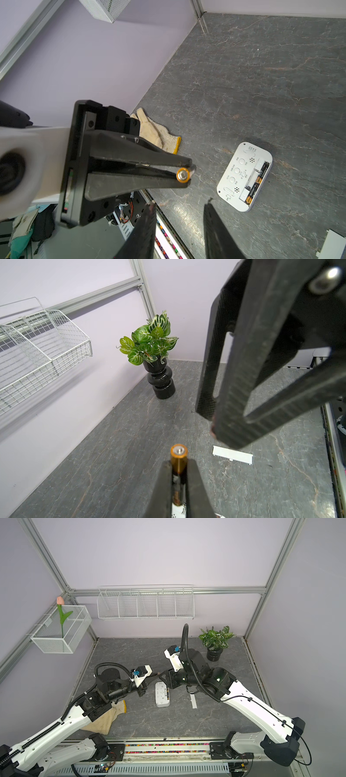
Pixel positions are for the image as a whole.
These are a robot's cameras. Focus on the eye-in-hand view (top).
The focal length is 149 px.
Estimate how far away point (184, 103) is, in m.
0.547
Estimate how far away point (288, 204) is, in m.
0.315
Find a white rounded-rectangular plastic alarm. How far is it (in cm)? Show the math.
Pixel: (243, 177)
Edges: (230, 204), (260, 147)
Apparent span = sqrt((260 - 230)^2 + (204 - 147)^2) = 64 px
Actual span: about 13.6 cm
Depth = focal length * actual span / apparent span = 149 * 13.6 / 64 = 31.7 cm
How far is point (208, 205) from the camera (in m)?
0.093
